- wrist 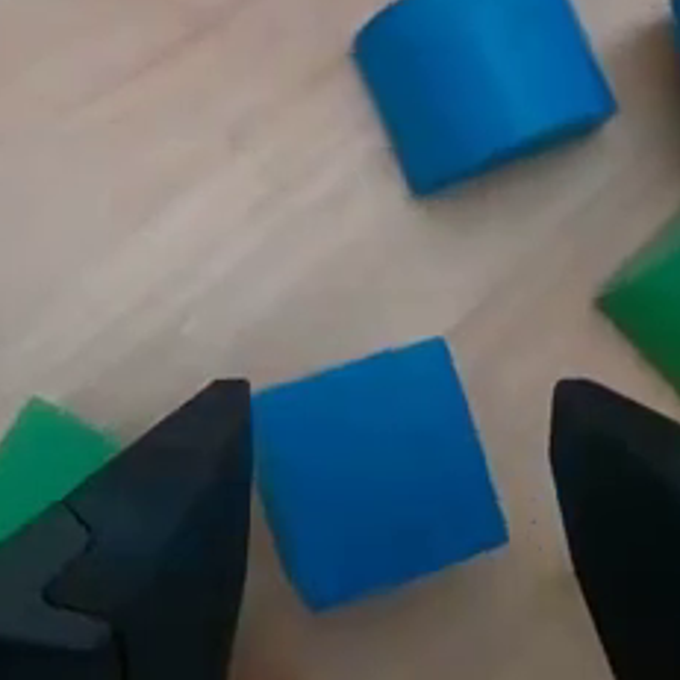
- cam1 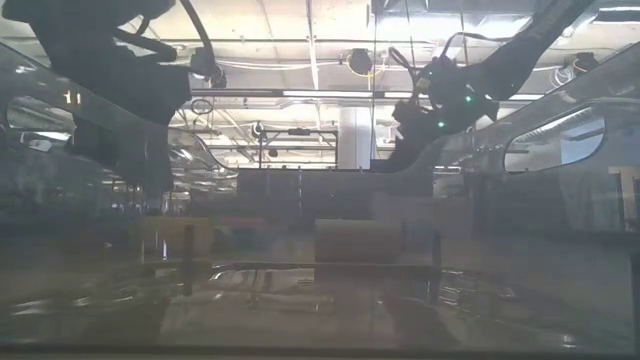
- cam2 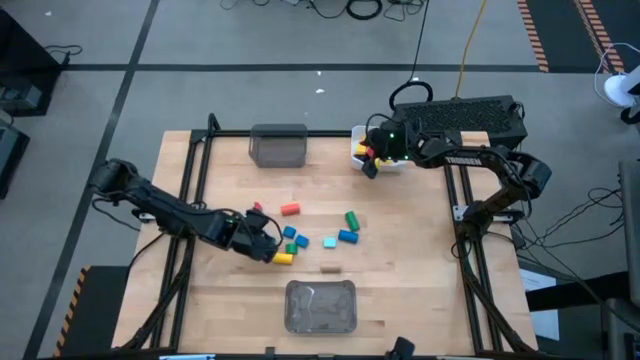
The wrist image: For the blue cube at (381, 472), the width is 3 centimetres.
